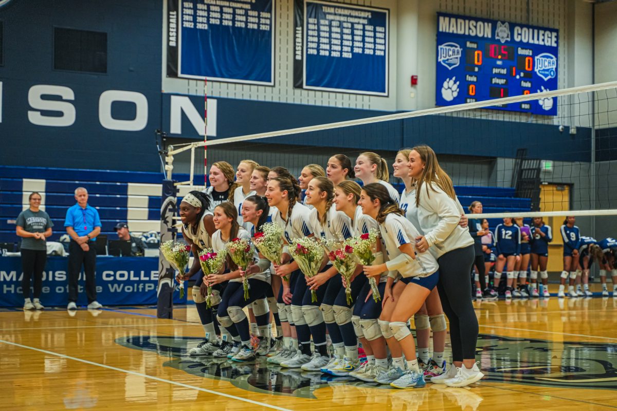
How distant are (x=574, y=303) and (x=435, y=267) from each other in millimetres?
8973

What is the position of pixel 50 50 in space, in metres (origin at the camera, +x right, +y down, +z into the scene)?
(-5.21, -3.13, 15.38)

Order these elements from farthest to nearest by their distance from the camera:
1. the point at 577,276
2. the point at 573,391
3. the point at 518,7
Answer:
the point at 518,7, the point at 577,276, the point at 573,391

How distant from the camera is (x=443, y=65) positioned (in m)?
19.5

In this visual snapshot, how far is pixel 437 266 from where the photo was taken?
4.96 m

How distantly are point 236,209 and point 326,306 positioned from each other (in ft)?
4.45

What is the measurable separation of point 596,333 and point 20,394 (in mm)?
6086

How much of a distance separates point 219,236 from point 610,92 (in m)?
16.1

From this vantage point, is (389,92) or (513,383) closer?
(513,383)

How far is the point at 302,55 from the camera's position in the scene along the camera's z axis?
18.0m

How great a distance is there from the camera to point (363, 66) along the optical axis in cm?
1872

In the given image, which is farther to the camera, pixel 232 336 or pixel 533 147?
pixel 533 147

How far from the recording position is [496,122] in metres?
19.7

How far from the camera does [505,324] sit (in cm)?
920

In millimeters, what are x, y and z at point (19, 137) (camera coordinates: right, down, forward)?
(-5729, -1352, 15094)

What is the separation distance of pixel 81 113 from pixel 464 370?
12.4 metres

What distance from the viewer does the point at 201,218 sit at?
669 centimetres

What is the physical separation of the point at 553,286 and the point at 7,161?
41.0 feet

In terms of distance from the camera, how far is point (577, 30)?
842 inches

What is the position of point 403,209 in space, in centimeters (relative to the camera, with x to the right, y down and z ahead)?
(67, 3, 533)

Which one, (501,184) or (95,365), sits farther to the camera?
(501,184)

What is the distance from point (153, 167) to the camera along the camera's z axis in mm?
16391

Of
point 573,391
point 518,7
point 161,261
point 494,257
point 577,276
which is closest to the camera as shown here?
point 573,391
